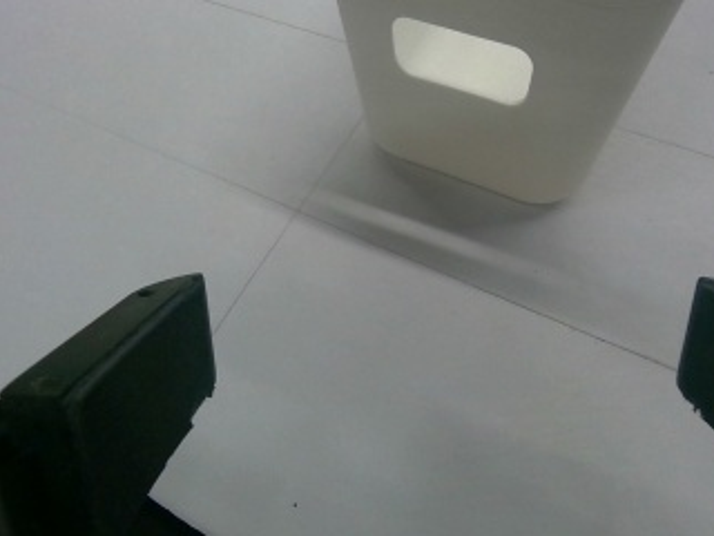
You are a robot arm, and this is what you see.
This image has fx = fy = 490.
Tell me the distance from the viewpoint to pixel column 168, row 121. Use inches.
Depth: 9.0 in.
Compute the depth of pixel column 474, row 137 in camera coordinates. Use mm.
It's 158 mm away.
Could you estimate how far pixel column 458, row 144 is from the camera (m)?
0.166 m.
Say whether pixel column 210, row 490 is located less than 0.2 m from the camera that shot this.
yes
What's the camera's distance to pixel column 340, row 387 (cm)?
16.5 cm, roughly.
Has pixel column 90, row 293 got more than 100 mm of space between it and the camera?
yes
